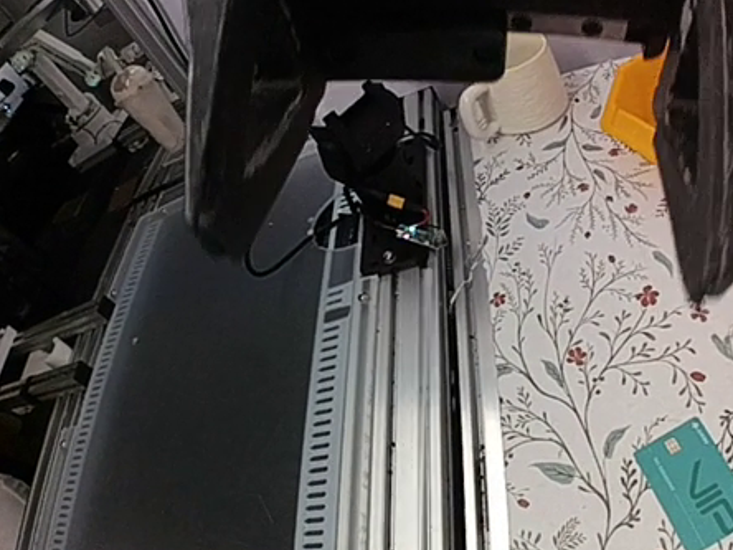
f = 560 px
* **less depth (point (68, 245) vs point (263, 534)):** point (263, 534)
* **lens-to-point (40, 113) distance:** 3.395 metres
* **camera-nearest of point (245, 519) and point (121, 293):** point (245, 519)
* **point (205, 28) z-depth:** 0.098 metres
